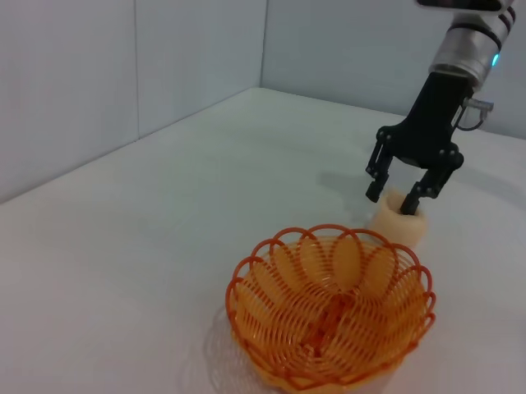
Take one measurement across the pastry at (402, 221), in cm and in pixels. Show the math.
Real size ~ 4.6 cm
Opposite edges: (378, 208), (425, 233)
Apparent size = sqrt((425 - 378)**2 + (233 - 208)**2) = 53 px
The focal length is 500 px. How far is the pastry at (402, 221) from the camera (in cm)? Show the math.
Distance from the camera = focal length * real size / apparent size = 500 * 4.6 / 53 = 43.4 cm
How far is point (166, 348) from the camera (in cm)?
32.3
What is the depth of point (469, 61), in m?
0.44
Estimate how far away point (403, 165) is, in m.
0.65
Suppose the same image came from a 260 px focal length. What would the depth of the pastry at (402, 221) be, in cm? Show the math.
Distance from the camera = focal length * real size / apparent size = 260 * 4.6 / 53 = 22.6 cm
